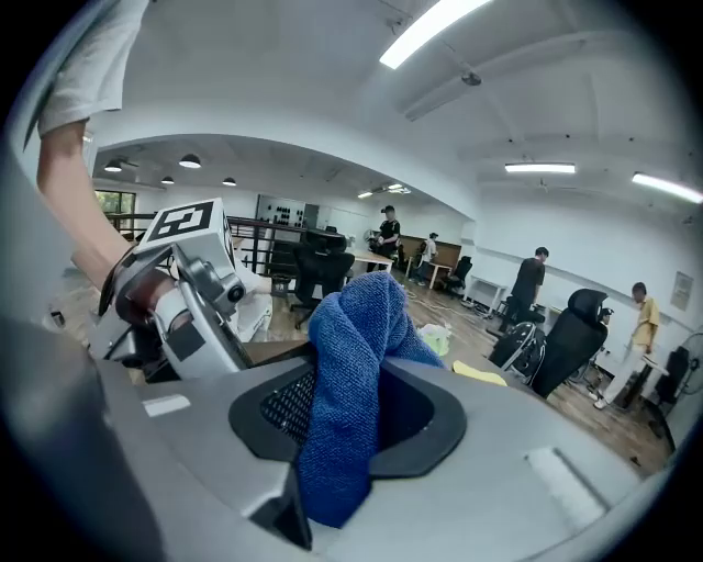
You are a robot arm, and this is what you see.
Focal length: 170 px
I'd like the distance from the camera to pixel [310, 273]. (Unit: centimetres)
139.9 centimetres
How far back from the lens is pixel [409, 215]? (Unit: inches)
209.7 inches
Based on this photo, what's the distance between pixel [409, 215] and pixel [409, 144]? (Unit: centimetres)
304.8 centimetres
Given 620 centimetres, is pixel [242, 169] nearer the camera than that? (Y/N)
Y
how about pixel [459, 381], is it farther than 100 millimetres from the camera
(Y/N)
N
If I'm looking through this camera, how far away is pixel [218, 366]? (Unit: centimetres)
6.5 centimetres
